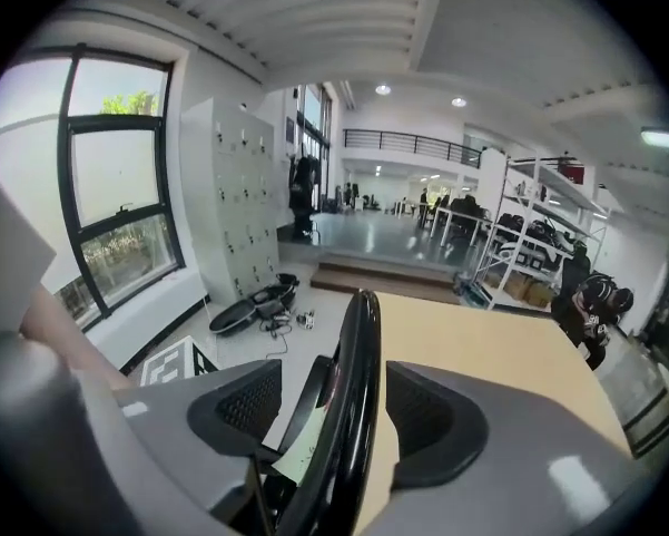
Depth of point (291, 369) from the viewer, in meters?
1.013 meters
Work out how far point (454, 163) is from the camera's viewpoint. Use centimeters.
506.3 centimeters
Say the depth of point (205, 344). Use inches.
42.3 inches
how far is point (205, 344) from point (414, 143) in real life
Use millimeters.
7875 millimeters
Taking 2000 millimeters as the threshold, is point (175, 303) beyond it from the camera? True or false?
false
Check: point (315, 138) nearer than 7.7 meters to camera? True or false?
true
